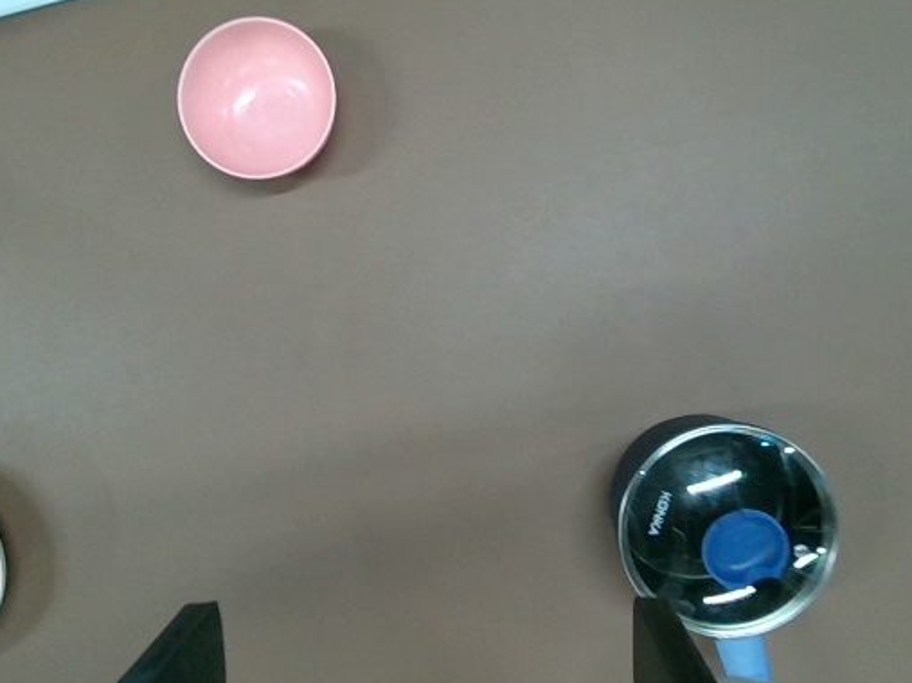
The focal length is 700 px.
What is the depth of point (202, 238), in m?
0.649
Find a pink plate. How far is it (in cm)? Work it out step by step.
Pixel: (258, 85)
Opposite edges: (257, 17), (257, 178)
Apparent span = 178 - 17 = 161 px
Real span ≈ 13.6 cm
Depth = focal length * real span / apparent span = 700 * 13.6 / 161 = 59.1 cm
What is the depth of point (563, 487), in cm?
64.0
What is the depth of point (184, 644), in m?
0.130
